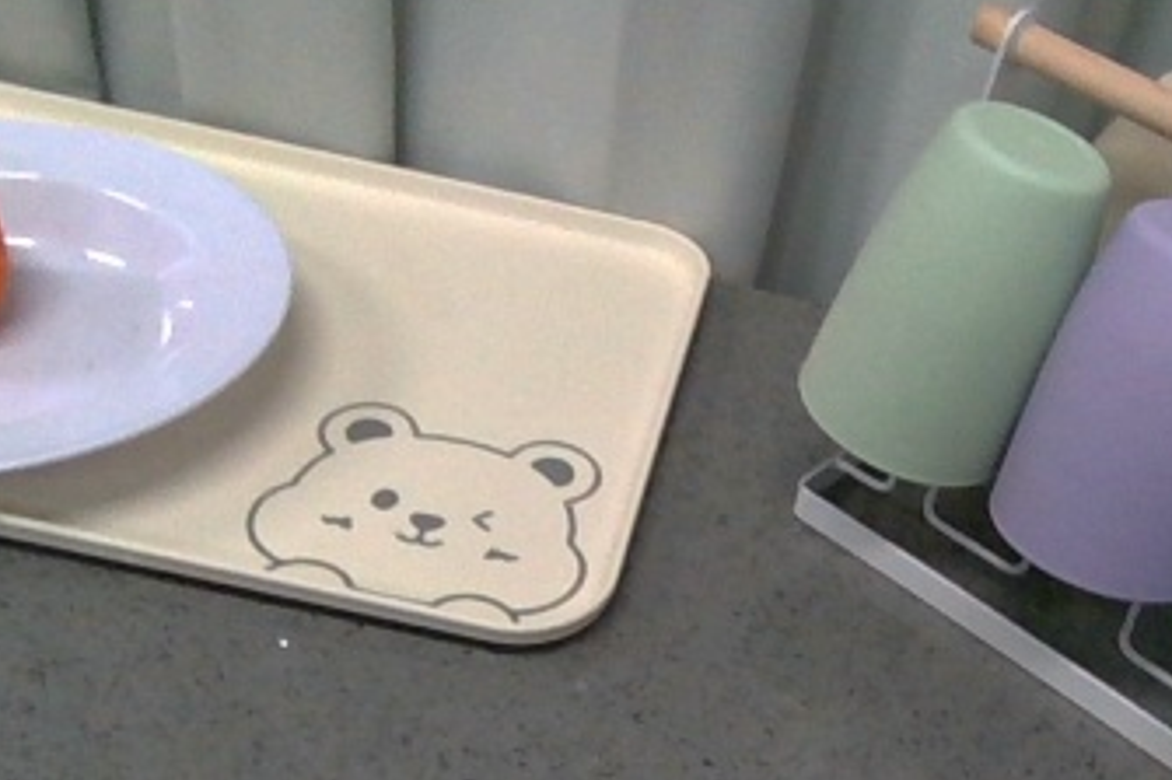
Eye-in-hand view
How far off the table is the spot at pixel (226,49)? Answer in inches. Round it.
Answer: 2 inches
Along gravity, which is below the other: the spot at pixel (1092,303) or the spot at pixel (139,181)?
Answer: the spot at pixel (139,181)
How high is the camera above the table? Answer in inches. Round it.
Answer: 13 inches
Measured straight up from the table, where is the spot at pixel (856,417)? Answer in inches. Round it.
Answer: 3 inches
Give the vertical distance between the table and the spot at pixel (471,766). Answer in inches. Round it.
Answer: 0 inches
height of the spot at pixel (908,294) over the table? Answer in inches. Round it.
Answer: 5 inches
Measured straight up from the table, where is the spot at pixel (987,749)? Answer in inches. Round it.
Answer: 0 inches
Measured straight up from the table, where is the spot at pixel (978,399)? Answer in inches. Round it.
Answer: 4 inches
